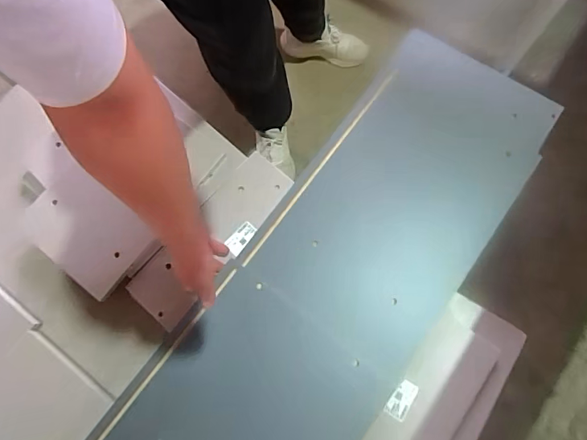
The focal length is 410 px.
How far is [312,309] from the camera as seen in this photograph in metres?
0.78

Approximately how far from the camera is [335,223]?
81.9 cm

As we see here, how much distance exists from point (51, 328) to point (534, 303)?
1200mm

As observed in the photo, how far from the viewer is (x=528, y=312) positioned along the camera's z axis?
3.879 feet

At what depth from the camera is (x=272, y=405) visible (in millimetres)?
720

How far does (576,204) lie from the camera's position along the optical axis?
1228 mm

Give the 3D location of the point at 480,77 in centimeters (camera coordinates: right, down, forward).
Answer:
(37.5, -28.5, 79.7)

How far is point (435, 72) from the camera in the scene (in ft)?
2.67

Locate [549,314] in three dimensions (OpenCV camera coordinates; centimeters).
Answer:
(71.8, 26.0, 116.6)

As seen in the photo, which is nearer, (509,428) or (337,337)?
(337,337)

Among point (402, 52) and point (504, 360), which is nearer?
point (504, 360)

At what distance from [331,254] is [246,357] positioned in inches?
9.55

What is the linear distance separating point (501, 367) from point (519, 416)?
0.53 metres

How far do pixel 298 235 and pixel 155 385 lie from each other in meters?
0.35

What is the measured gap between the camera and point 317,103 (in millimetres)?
1289

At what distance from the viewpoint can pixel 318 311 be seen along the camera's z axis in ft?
2.54

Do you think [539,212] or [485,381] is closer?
[485,381]

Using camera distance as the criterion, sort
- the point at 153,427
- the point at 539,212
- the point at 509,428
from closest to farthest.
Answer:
the point at 153,427
the point at 509,428
the point at 539,212

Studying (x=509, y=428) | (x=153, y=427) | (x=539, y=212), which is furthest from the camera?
(x=539, y=212)

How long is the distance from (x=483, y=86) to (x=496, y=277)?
0.66 meters

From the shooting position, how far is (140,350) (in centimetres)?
75.8

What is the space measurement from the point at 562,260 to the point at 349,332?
2.684 feet

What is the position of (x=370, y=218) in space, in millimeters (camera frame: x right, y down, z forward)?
(154, -5, 814)
